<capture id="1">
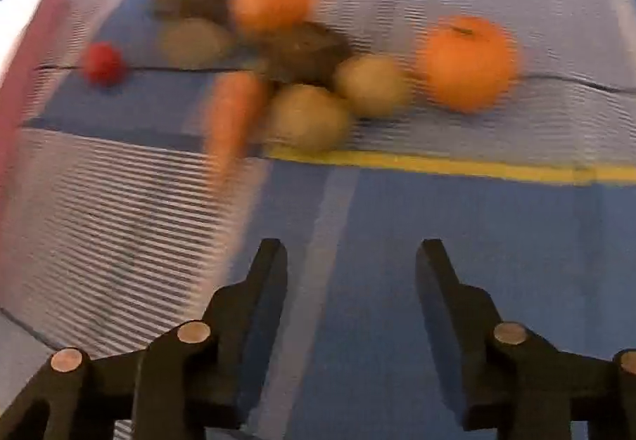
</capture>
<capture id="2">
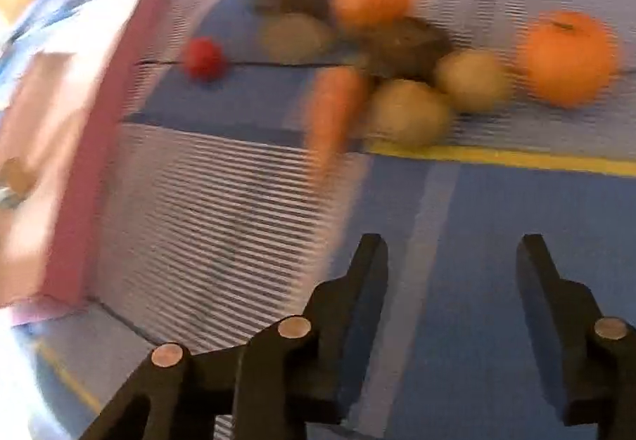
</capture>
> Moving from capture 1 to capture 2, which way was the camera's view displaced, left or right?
left
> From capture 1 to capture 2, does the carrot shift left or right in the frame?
right
